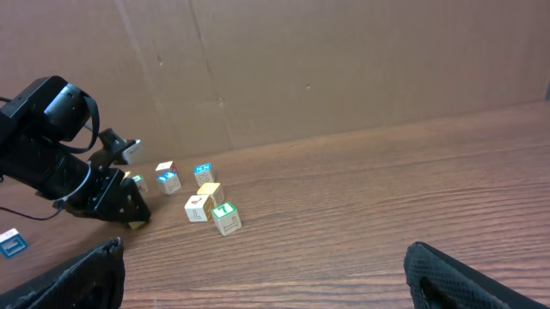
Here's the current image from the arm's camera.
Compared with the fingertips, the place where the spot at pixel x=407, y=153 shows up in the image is higher.
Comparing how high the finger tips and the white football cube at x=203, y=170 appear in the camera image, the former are lower.
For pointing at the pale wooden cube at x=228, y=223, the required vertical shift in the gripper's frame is down.
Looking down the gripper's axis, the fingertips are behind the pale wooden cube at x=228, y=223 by 23.8 cm.
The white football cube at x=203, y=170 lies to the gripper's left.
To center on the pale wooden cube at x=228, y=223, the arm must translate left.
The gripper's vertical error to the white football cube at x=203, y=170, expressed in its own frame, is 17.2 cm down.
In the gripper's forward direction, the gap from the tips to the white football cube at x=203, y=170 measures 38.3 cm.
